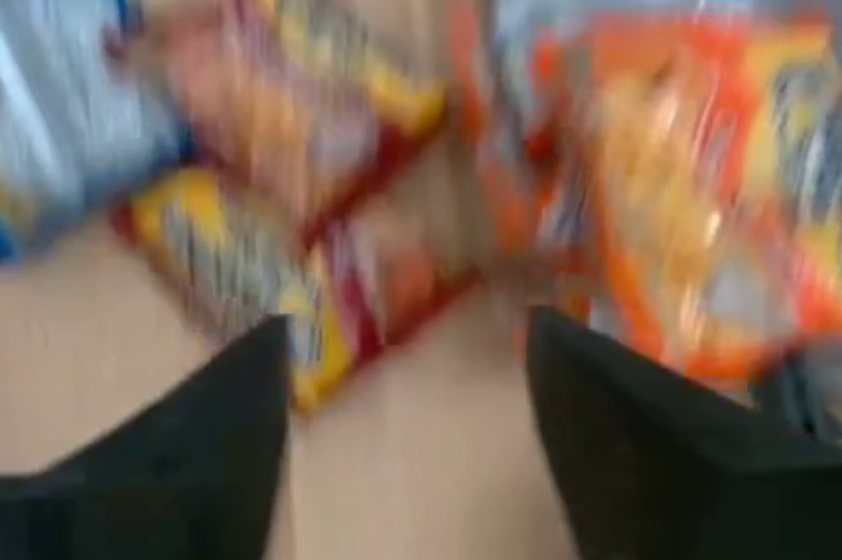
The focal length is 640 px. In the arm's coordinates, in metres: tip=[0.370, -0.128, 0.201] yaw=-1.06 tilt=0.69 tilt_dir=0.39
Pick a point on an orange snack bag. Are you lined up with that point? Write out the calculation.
Orange snack bag: pixel (702, 202)
Where the gripper would land if lowered vertically: (315, 422)
Error right in the picture ≈ 0.127 m
Error up in the picture ≈ 0.070 m
Picture right, in the arm's axes = (cos(yaw), sin(yaw)) = (cos(-1.06), sin(-1.06)) = (0.489, -0.872)
Picture up, in the arm's axes = (-sin(yaw), cos(yaw)) = (0.872, 0.489)
Move = error right × picture right + error up × picture up = 0.127 × (0.489, -0.872) + 0.070 × (0.872, 0.489) = (0.123, -0.077) m
Goal = tip + move = (0.370, -0.128) + (0.123, -0.077) = (0.493, -0.205) m
Distance to move = √(0.123² + (-0.077)²) = 0.145 m
Lined up (within 0.02 m)? 0.145 ≥ 0.02, so no
